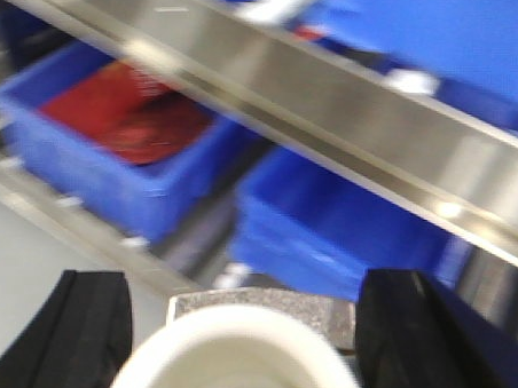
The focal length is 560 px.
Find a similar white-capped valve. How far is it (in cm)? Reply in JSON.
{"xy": [238, 374], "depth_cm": 10.6}
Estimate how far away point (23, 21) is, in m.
1.126
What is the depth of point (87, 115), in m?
1.025
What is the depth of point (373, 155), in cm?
45.5
